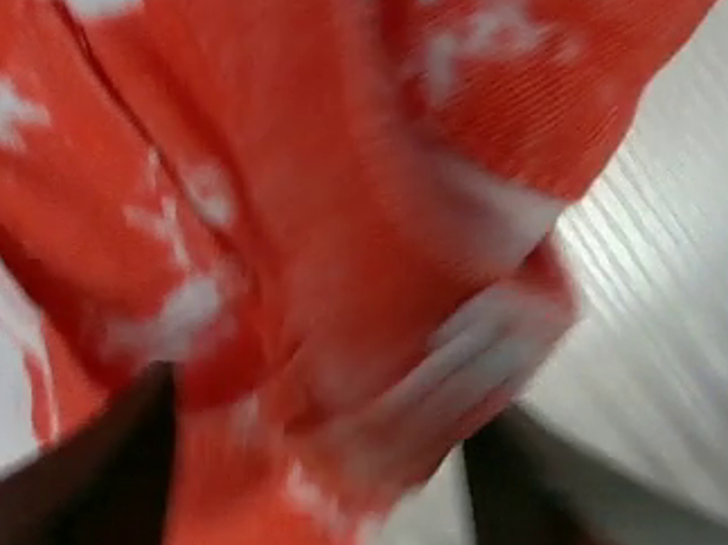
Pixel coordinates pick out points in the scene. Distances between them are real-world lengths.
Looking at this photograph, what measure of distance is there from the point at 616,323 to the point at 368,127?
10.2cm

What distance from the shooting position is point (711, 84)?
0.614 feet

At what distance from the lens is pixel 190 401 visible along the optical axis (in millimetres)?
173

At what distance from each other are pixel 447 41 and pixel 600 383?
0.355 ft

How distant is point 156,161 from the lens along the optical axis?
162 mm

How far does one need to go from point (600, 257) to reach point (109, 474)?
13.4cm

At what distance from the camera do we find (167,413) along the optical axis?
12.7 cm

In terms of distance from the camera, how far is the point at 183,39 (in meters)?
0.15

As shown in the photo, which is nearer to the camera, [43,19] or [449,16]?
[449,16]

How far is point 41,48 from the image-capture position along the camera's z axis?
0.16 meters

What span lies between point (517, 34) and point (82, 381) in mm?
108

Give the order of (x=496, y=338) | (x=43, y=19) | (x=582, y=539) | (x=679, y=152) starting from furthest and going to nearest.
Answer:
(x=679, y=152) → (x=43, y=19) → (x=496, y=338) → (x=582, y=539)

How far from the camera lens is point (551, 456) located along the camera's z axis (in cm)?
10.3

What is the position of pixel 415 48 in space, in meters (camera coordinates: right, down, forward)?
(0.008, -0.034, 0.134)

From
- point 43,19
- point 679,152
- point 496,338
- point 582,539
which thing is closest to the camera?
point 582,539

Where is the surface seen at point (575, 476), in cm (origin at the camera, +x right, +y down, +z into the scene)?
(2.3, 2.2, 9.7)

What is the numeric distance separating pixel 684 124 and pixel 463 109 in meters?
0.08

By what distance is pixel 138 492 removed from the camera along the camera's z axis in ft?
0.35

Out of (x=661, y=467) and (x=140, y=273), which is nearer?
(x=140, y=273)

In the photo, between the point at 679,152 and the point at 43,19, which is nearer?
the point at 43,19

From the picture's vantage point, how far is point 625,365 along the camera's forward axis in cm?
20.9

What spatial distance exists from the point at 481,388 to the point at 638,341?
9.2 centimetres

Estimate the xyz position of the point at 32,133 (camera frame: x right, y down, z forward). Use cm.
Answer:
(-6.4, -2.7, 16.6)
